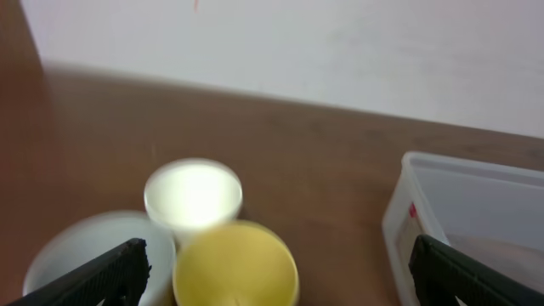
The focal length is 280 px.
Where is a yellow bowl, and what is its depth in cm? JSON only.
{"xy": [235, 270], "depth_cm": 20.9}
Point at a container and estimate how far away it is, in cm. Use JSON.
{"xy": [465, 201], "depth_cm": 30.9}
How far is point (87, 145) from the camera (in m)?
0.390
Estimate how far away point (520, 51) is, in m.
0.519
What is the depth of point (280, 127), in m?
0.505
